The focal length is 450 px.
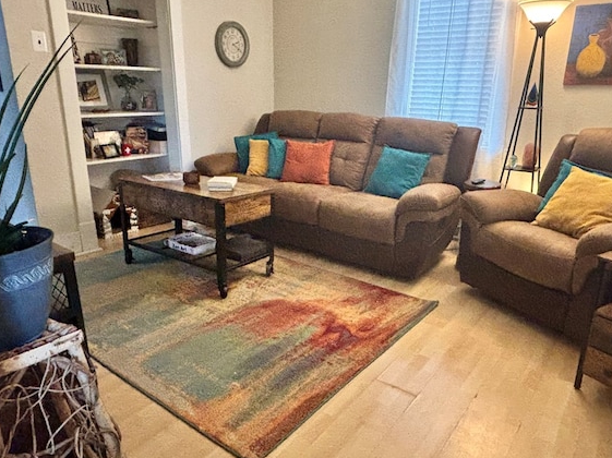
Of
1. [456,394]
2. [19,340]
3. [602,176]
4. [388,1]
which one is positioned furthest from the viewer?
[388,1]

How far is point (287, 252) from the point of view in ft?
11.0

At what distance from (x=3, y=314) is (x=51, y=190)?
244cm

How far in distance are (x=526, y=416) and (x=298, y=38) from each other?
373 centimetres

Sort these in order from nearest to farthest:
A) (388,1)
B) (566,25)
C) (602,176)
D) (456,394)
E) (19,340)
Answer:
(19,340), (456,394), (602,176), (566,25), (388,1)

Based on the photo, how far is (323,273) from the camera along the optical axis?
297cm

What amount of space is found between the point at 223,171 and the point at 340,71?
142cm

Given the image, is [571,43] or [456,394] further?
[571,43]

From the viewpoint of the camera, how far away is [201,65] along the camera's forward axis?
392 cm

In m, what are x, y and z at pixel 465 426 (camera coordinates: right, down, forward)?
(0.57, 0.71, 1.60)

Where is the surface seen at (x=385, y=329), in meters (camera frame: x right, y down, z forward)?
(0.40, 0.51, 2.25)

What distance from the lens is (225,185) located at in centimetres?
263

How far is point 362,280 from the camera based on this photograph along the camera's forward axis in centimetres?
287

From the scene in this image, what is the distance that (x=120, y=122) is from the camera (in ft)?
13.0

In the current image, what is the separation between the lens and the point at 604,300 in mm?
1812

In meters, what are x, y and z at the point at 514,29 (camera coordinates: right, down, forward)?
(1.43, -1.36, 3.05)

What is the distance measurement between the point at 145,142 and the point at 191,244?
5.03 feet

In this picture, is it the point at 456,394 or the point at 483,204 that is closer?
the point at 456,394

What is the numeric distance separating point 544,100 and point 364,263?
1.70 meters

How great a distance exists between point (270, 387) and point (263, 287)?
974mm

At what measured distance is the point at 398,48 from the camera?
355 cm

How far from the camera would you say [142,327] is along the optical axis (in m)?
2.27

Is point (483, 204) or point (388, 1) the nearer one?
point (483, 204)
